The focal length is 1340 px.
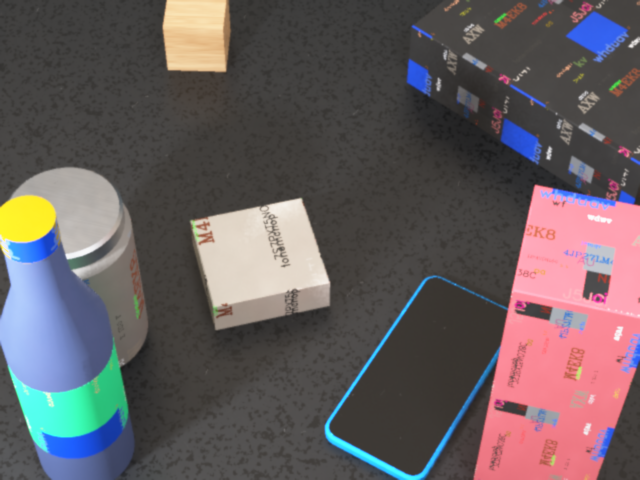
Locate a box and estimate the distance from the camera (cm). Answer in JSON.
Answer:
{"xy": [260, 263], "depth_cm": 90.0}

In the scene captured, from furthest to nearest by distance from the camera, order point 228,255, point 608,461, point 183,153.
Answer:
point 183,153 > point 228,255 > point 608,461

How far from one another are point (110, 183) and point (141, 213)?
0.154 meters

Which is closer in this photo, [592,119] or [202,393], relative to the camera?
[202,393]

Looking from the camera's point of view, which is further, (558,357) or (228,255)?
(228,255)

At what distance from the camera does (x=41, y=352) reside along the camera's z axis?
71.2 centimetres

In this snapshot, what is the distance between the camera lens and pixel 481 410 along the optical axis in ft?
2.834

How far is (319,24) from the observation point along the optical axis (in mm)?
1083

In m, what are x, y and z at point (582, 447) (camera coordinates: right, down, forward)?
(0.149, 0.118, 0.762)

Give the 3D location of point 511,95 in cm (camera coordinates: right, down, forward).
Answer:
(13.8, -10.4, 96.4)

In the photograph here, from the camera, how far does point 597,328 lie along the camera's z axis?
67.1cm

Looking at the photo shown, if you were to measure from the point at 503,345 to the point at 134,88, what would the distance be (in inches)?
17.56

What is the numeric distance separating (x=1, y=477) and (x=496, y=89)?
0.438m

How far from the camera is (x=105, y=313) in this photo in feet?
2.420

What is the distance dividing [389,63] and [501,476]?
1.239 ft

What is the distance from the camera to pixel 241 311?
2.922 feet

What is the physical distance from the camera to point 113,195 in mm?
802

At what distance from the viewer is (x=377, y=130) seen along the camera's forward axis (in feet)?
3.321

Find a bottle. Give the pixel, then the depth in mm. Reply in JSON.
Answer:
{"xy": [61, 351], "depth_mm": 713}
